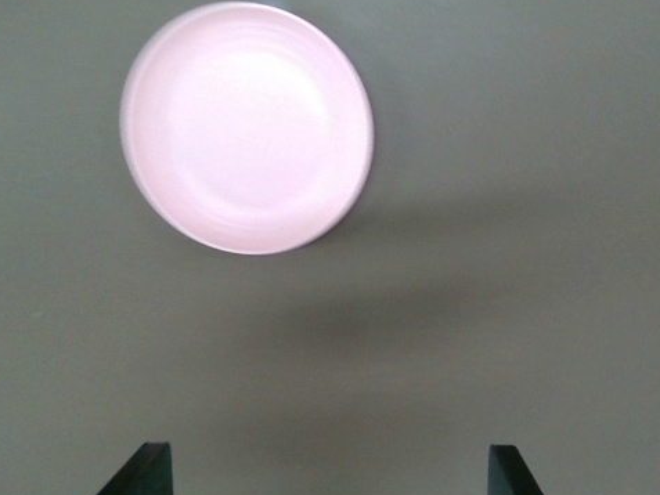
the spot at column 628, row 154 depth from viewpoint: 0.44 m
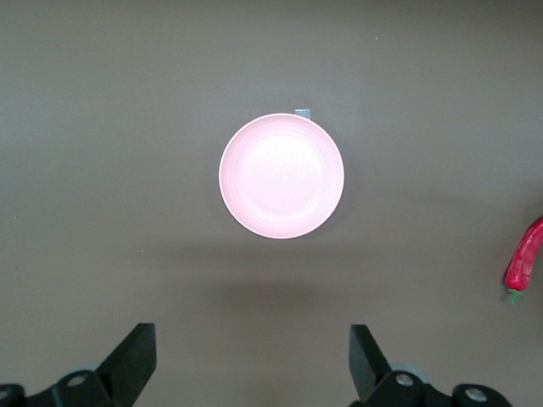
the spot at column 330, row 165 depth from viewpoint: 0.53 m
